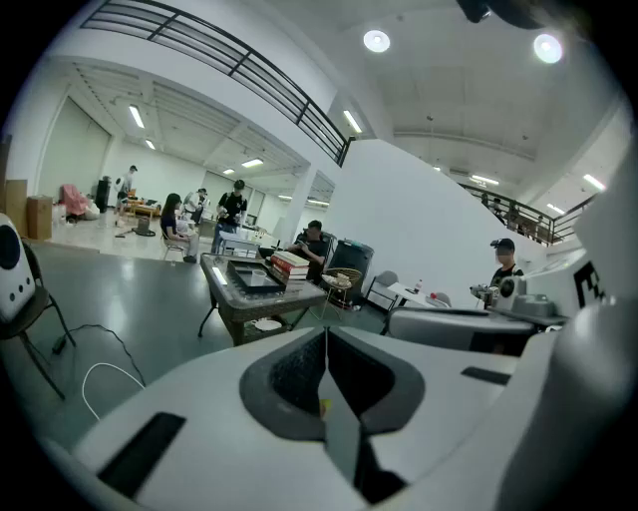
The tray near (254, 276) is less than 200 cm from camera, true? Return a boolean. True
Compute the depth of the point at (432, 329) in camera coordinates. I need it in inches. ~3.2 in
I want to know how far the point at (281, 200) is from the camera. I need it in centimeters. ~613.9 cm
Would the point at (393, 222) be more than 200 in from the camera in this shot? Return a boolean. False
